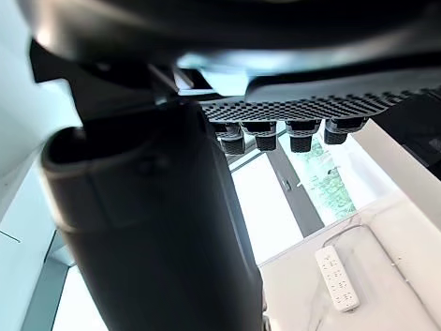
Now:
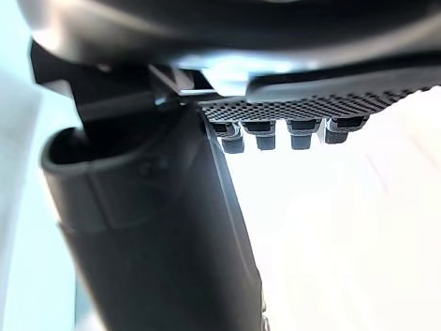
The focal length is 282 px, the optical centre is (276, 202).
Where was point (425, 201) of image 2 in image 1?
[389, 304]
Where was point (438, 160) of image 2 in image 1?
[402, 266]
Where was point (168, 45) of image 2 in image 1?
on the gripper
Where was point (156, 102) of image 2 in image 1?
on the gripper
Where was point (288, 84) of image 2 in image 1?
on the gripper
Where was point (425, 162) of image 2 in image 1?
[390, 265]
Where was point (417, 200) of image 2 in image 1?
[381, 301]
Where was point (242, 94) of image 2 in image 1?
on the gripper
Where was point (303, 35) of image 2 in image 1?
on the gripper
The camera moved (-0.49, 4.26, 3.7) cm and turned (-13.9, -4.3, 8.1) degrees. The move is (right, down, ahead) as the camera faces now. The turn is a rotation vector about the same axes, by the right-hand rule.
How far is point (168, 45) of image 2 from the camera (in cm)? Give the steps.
Match in image 1: it moves with the camera, so can't triangulate
Estimated depth ≈ 4.7 cm
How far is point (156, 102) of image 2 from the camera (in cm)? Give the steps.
Match in image 1: it moves with the camera, so can't triangulate
Estimated depth ≈ 5.1 cm
